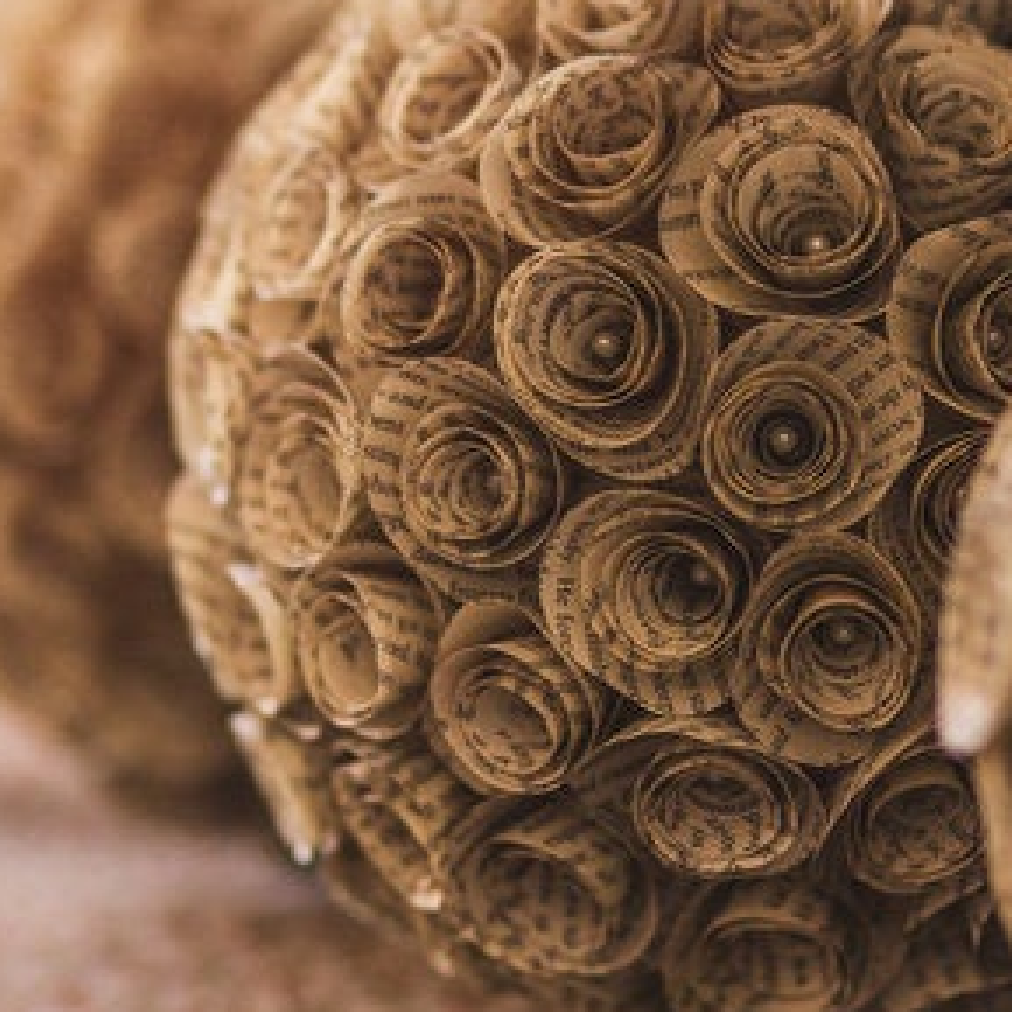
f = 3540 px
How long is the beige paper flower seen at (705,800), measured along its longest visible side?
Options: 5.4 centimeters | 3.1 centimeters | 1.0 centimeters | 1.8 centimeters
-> 3.1 centimeters
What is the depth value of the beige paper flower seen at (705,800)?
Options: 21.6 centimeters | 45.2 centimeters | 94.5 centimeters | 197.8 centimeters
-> 45.2 centimeters
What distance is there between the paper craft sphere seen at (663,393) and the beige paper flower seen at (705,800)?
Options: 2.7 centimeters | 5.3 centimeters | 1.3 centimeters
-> 5.3 centimeters
